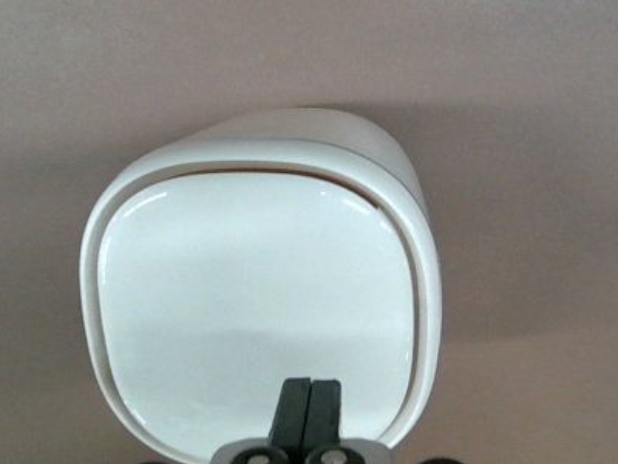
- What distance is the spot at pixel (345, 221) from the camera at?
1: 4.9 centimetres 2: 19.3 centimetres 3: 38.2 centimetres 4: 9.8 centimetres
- 2
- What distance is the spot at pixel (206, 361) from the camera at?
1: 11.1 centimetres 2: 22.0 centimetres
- 2
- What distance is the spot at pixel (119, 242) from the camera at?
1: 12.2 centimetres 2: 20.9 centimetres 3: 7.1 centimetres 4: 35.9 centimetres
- 2
